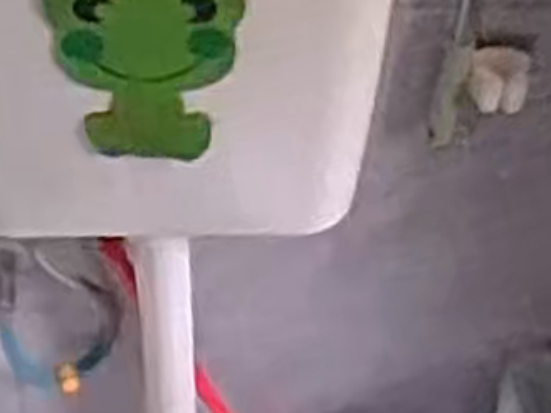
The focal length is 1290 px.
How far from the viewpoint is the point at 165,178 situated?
987mm

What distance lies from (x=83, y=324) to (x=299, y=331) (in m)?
0.31

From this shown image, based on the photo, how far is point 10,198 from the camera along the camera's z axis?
1.01 meters

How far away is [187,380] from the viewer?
1.26m

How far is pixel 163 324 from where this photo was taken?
121.3 centimetres

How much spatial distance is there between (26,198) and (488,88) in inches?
14.77

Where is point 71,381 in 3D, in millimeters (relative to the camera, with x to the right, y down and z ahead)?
(-213, 183, 1347)

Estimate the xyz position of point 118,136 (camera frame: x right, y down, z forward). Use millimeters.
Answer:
(-114, -50, 930)

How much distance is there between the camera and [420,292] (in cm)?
142.4

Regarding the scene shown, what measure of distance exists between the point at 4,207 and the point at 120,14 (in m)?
0.24

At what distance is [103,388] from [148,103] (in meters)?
0.52

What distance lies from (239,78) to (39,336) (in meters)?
0.49

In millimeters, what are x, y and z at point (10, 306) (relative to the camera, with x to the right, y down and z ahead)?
(-253, 96, 1230)

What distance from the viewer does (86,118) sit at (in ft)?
3.03

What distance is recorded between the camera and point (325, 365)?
1512 mm

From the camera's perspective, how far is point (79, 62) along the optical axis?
0.88 m

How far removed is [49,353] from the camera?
1.32 m
